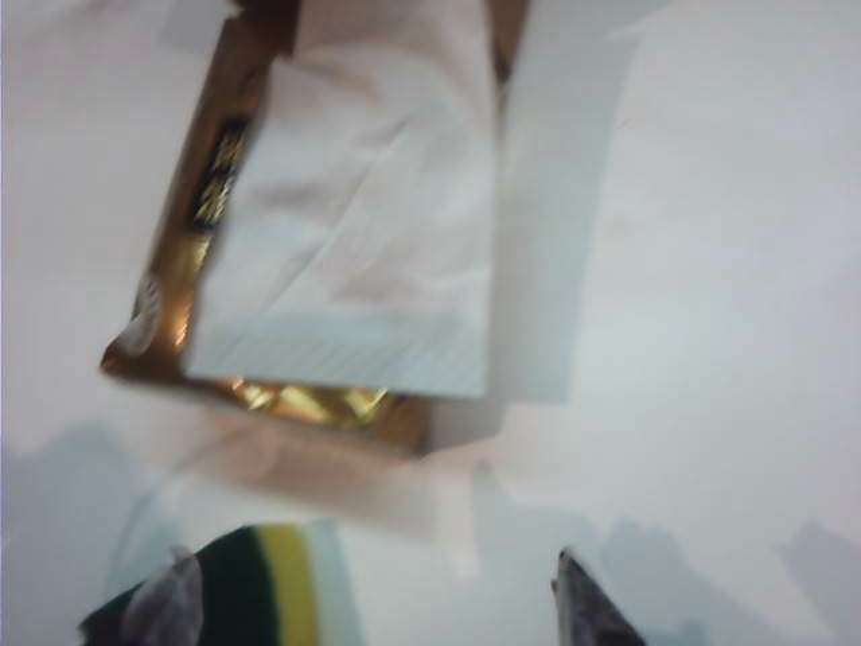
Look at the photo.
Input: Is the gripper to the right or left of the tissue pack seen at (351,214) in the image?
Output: Right.
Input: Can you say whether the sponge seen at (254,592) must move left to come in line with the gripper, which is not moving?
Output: No.
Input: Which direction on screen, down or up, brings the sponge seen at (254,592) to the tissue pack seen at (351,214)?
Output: Up.
